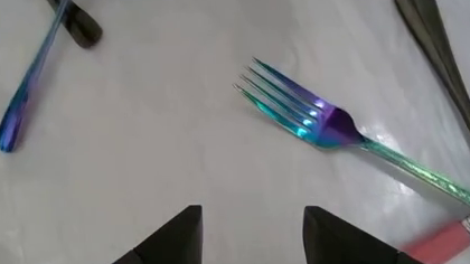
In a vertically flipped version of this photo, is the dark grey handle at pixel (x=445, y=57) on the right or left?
Right.
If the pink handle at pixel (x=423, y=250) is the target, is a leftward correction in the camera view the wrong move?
Yes.
